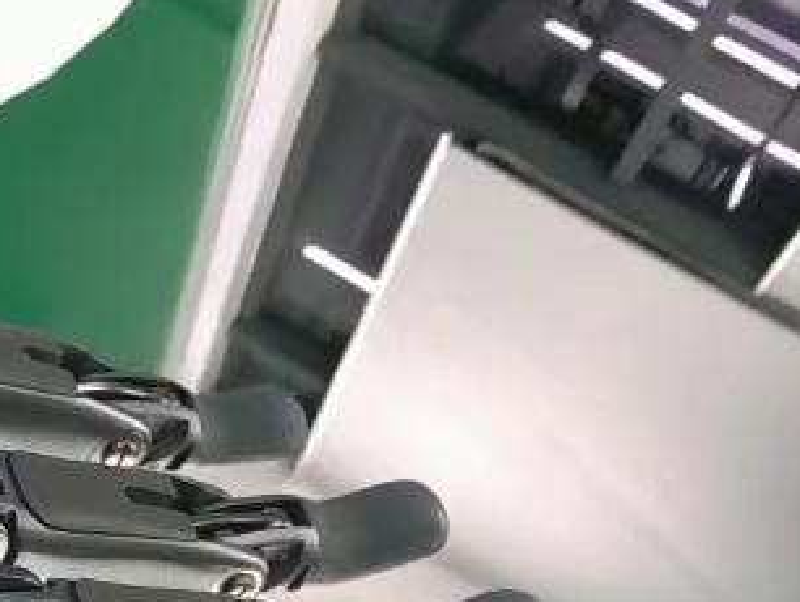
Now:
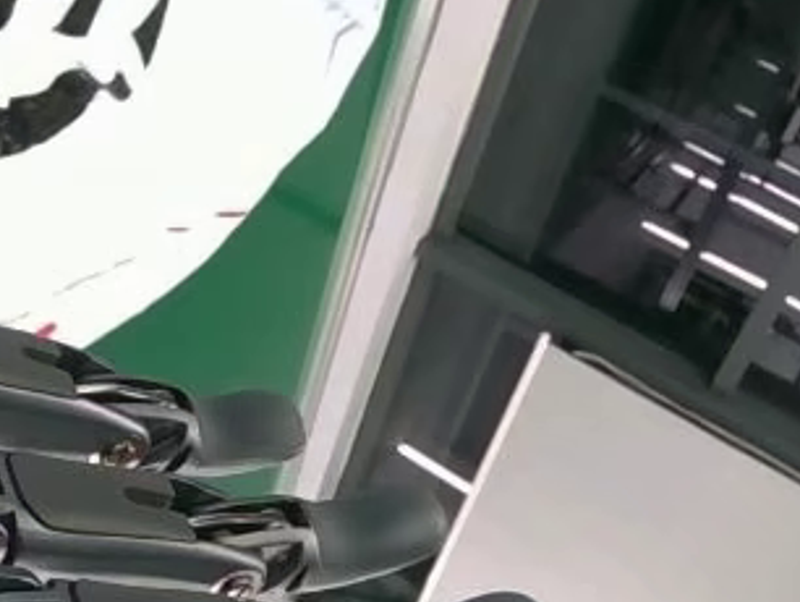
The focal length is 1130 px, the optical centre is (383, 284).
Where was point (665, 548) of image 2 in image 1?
[563, 339]
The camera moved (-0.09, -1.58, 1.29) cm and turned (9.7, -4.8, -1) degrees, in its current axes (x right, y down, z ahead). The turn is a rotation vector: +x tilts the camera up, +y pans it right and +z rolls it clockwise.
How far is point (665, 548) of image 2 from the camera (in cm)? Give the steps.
Same point in image 1: (563, 339)
Lens distortion: small
With the camera's turn undone = (563, 339) rotated by (-9.7, 4.8, 1) degrees = (665, 541)
Disparity in y = 541 - 548 = -7 px, too small to triangulate
Estimated depth ~ 238.9 cm
